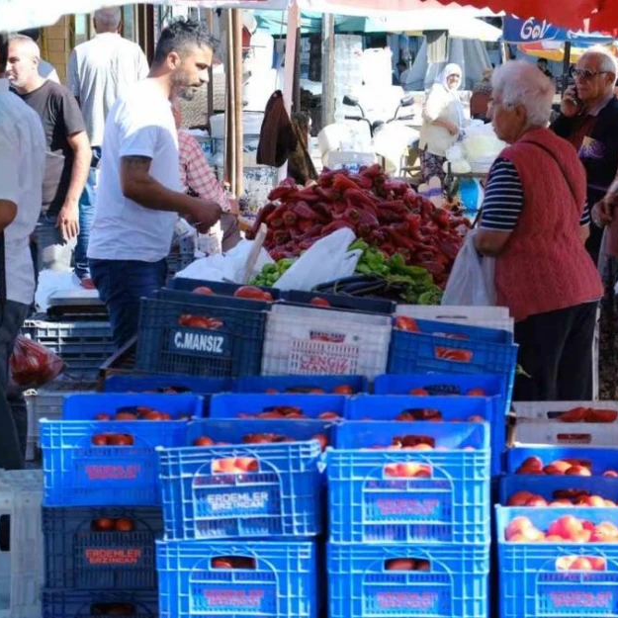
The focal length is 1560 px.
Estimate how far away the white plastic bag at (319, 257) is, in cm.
675.4
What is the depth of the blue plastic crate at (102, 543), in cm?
454.7
